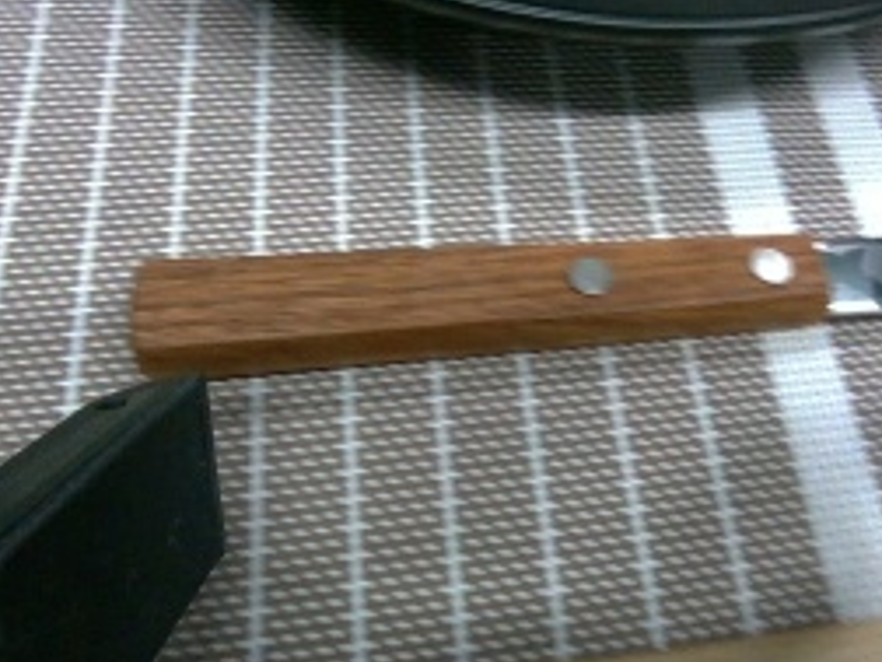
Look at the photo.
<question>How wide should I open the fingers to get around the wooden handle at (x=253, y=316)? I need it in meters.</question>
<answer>0.015</answer>
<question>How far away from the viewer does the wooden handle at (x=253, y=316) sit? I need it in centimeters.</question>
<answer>10.1</answer>
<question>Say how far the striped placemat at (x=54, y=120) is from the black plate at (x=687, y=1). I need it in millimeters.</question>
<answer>105</answer>
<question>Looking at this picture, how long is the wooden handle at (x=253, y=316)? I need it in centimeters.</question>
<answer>9.7</answer>
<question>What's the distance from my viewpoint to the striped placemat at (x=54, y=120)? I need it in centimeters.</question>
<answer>12.5</answer>
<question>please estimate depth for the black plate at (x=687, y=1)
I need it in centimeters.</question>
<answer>11.8</answer>
